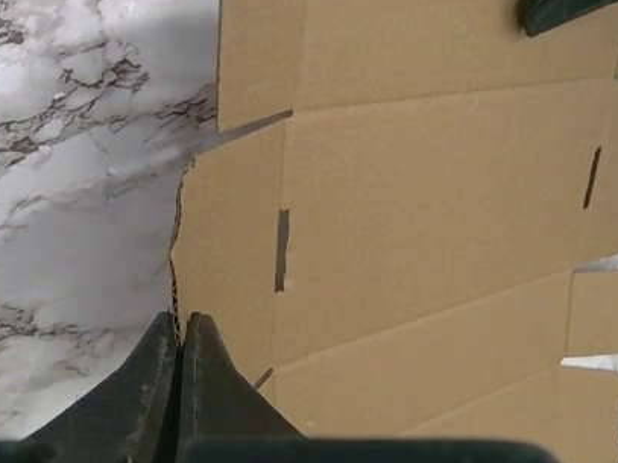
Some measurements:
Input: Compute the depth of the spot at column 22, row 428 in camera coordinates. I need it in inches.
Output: That's 8.3 inches.
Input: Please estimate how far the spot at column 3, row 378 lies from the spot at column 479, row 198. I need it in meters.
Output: 0.187 meters
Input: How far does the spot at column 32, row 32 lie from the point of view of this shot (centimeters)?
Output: I'd estimate 19.6 centimeters.
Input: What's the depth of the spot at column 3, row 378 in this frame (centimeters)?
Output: 20.5 centimeters from the camera.
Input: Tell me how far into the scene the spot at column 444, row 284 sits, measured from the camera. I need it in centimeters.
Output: Depth: 27.1 centimeters.
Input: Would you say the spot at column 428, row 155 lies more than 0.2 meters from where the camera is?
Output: Yep.
